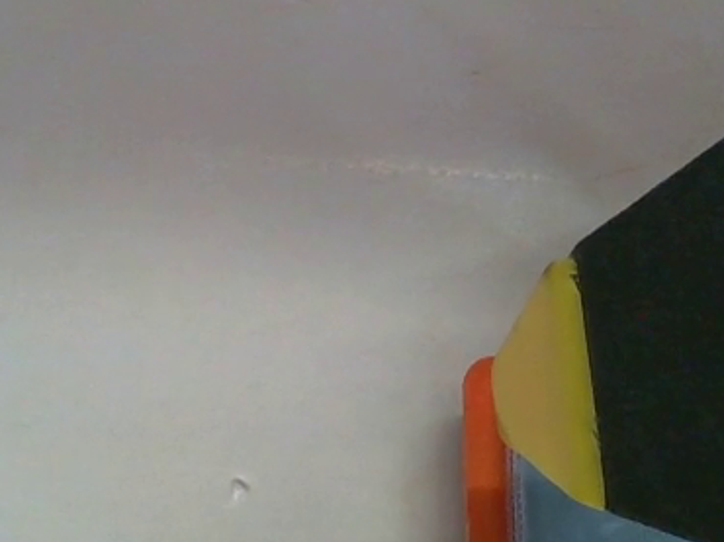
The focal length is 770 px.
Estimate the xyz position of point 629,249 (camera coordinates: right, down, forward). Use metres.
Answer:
(0.036, -0.003, 0.102)

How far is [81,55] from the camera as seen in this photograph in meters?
0.210

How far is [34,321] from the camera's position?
186 millimetres

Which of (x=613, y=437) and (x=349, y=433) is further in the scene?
(x=349, y=433)

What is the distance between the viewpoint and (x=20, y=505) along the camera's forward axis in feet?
0.565

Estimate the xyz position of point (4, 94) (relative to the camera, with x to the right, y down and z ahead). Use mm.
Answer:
(-92, -45, 205)

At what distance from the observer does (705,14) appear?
23.7 centimetres

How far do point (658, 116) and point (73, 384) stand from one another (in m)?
0.175

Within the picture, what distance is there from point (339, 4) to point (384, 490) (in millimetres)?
135

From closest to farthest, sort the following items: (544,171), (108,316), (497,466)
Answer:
(497,466)
(108,316)
(544,171)

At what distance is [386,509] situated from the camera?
0.180 metres

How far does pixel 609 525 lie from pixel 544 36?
0.462 feet

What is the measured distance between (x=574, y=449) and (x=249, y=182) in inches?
4.88

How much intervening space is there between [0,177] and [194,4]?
0.070m

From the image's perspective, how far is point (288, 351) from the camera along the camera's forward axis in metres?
0.190

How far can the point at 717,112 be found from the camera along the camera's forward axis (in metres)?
0.227

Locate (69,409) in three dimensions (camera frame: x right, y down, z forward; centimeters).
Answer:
(-6.9, 3.3, 18.0)

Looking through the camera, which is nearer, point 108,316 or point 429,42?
point 108,316

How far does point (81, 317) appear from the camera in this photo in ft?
0.616

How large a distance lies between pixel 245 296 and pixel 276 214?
23 millimetres

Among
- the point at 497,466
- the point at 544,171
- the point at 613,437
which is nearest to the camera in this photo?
the point at 613,437

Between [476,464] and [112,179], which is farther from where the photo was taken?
[112,179]

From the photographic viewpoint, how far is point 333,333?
0.193 metres
